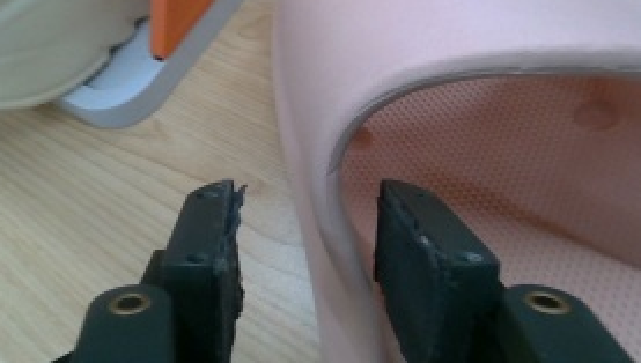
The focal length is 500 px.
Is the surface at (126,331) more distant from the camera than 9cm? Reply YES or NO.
NO

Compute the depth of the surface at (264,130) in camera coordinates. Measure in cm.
18.1cm

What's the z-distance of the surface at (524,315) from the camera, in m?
0.068m

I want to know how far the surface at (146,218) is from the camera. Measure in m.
0.170m

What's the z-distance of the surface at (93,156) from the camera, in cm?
18.6cm

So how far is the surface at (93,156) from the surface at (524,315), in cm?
16.6cm

